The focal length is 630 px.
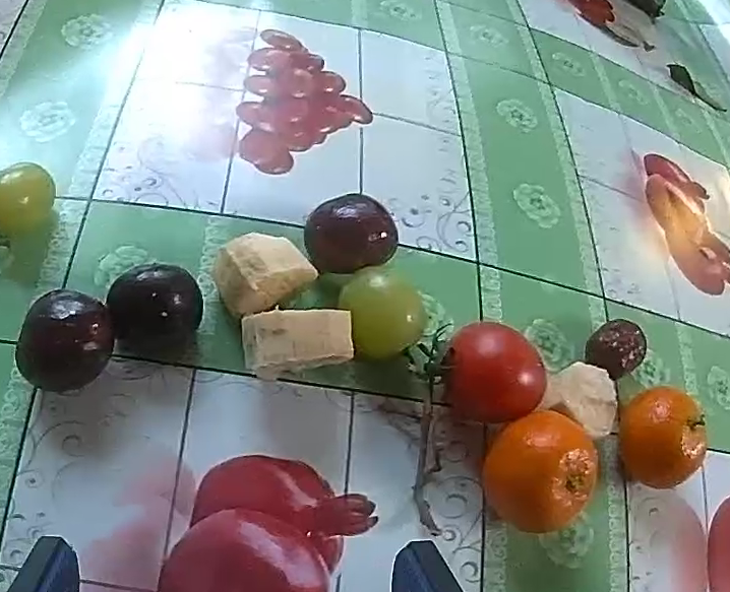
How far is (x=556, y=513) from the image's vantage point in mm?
170

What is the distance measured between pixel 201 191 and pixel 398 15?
173 millimetres

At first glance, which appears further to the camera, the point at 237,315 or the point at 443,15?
the point at 443,15

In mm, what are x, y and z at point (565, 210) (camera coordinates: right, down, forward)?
(91, -40, 273)

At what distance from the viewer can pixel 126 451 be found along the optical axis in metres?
0.164

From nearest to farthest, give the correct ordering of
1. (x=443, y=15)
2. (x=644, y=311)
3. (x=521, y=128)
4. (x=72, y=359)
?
(x=72, y=359)
(x=644, y=311)
(x=521, y=128)
(x=443, y=15)

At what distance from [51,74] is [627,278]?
10.28 inches

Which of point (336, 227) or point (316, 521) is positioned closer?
point (316, 521)

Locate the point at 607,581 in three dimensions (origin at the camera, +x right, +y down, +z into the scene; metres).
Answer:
(0.088, 0.092, 0.190)

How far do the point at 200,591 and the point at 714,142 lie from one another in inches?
16.06

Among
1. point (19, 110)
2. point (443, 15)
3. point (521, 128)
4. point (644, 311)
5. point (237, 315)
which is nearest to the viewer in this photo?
point (237, 315)

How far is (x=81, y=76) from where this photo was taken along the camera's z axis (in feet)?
0.765

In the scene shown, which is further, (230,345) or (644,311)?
(644,311)

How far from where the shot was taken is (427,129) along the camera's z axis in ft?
0.888

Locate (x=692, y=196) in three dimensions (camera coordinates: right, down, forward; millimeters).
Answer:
(190, -63, 323)

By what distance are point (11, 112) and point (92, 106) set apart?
0.033 metres

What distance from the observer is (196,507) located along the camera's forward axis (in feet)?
0.532

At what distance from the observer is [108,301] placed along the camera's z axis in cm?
17.0

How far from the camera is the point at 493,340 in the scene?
19.0 cm

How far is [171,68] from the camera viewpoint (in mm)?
249

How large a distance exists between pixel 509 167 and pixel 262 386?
157 mm

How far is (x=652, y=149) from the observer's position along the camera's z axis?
1.089ft

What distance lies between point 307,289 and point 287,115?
0.085 m
